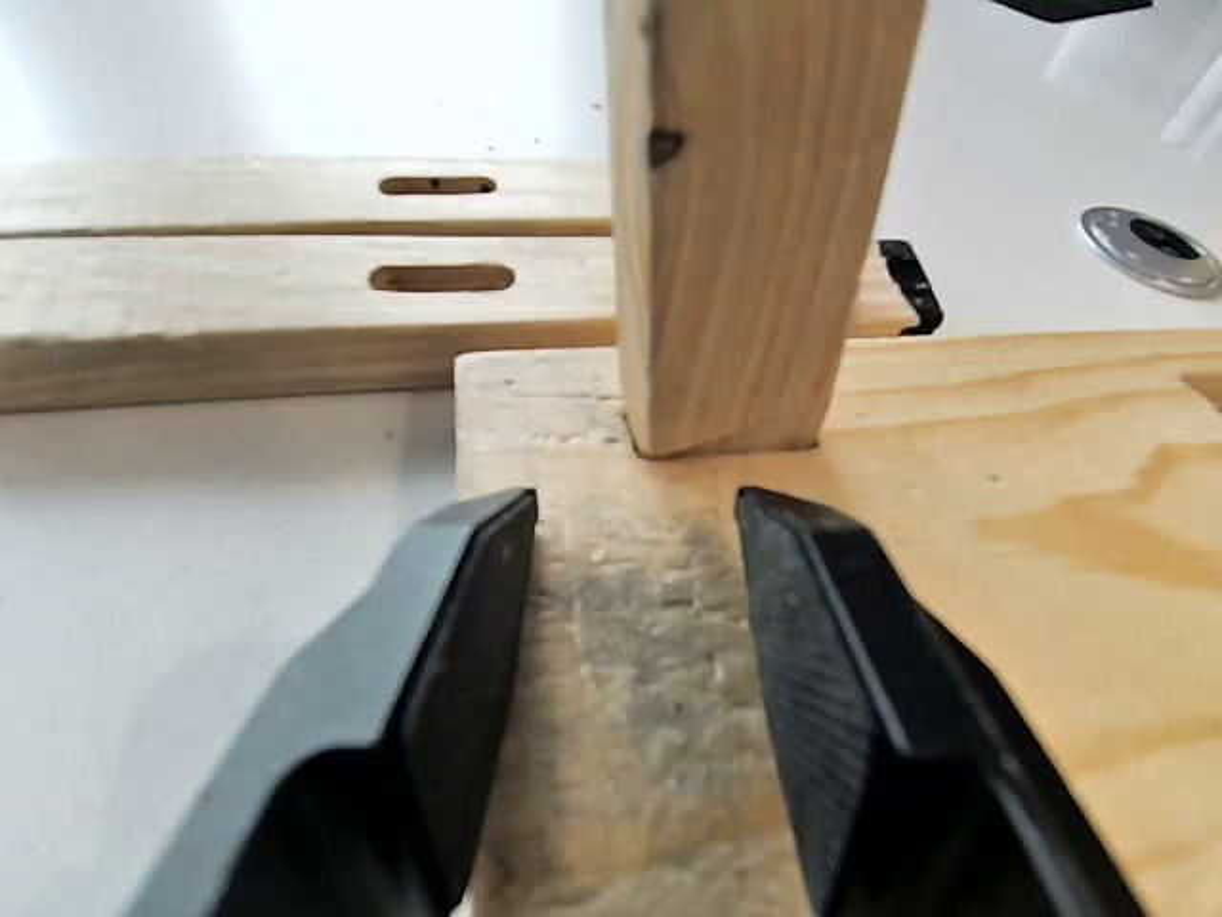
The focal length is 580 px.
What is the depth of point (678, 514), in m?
0.109
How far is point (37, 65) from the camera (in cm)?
21.6
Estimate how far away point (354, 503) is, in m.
0.126
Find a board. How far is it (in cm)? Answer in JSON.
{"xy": [107, 319], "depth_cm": 12.3}
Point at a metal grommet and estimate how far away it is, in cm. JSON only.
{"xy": [1156, 253], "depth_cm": 22.2}
